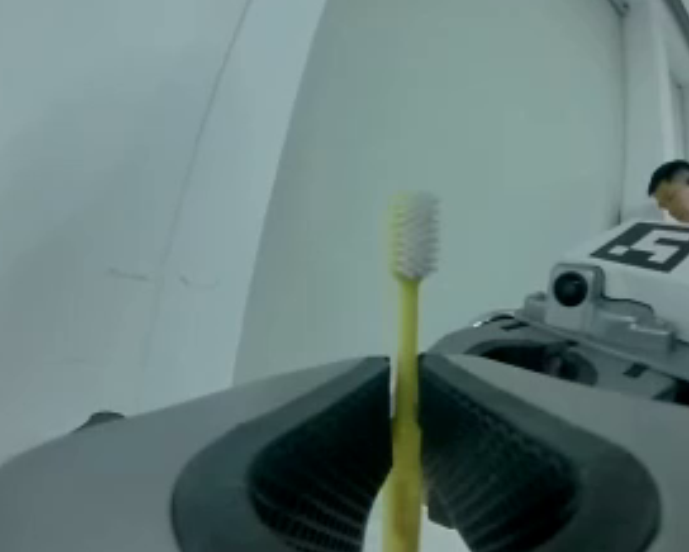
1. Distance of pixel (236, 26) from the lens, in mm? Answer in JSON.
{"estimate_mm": 384}
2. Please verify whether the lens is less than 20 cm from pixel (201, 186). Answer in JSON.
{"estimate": false}
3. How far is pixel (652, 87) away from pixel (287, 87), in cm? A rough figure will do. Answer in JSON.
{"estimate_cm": 171}
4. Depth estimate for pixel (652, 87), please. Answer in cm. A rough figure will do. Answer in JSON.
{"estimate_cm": 119}
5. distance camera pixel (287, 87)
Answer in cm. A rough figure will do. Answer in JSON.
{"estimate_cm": 43}
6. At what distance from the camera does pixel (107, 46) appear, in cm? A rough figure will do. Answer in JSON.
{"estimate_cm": 33}
